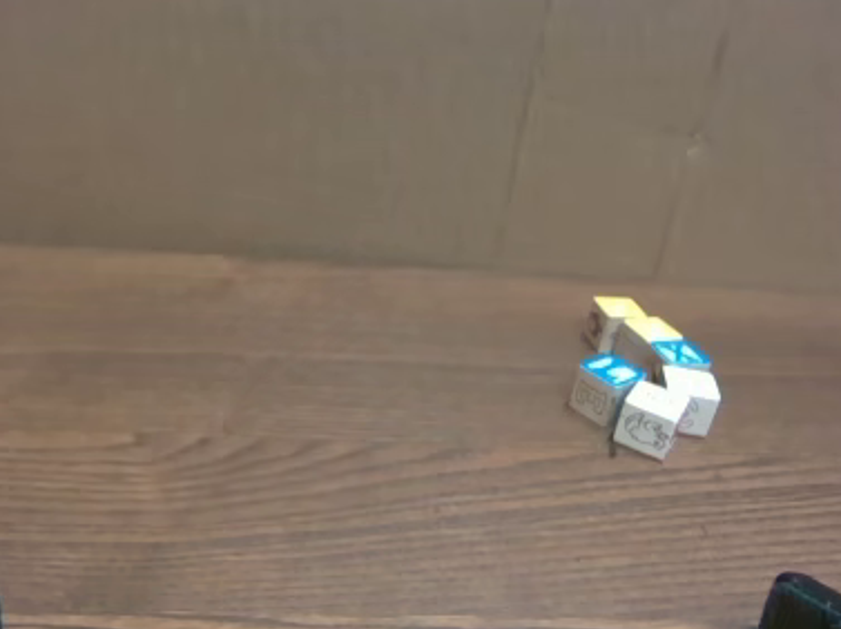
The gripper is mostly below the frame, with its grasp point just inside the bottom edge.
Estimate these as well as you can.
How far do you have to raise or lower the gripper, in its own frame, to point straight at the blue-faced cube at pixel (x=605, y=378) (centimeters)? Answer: Shift 12.7 cm down.
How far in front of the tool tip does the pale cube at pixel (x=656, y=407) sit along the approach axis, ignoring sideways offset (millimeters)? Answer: 280 mm.
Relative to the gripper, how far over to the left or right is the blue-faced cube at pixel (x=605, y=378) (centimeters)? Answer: Best guess: 13.8 cm to the right.
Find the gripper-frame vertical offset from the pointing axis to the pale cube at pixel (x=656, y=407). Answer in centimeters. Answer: Shift 13.1 cm down.
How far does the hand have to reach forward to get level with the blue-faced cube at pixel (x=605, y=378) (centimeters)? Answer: 30.7 cm in the pointing direction.
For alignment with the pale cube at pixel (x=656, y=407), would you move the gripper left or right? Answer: right
